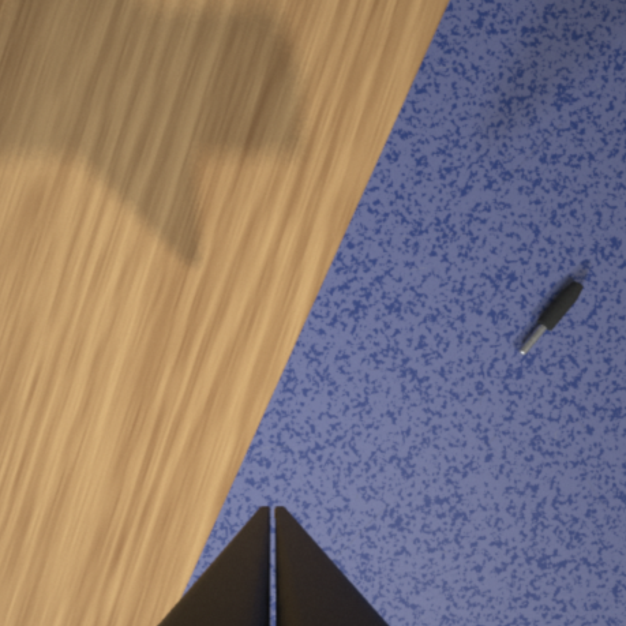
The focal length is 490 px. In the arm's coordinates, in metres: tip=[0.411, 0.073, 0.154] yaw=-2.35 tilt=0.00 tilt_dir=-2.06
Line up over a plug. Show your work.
Plug: at (554, 314)
Going straight down, the gripper lands at: (271, 417)
Offset right in the picture ≈ 0.140 m
Offset up in the picture ≈ 0.053 m
Picture right, in the arm's axes = (cos(yaw), sin(yaw)) = (cos(-2.35), sin(-2.35)) = (-0.703, -0.711)
Picture up, in the arm's axes = (-sin(yaw), cos(yaw)) = (0.711, -0.703)
Move = offset right × picture right + offset up × picture up = 0.140 × (-0.703, -0.711) + 0.053 × (0.711, -0.703) = (-0.061, -0.137) m
New position = tip + move = (0.411, 0.073) + (-0.061, -0.137) = (0.350, -0.064) m
Length of the move = √((-0.061)² + (-0.137)²) = 0.150 m
Already lined up (within 0.02 m)? 0.150 ≥ 0.02, so no
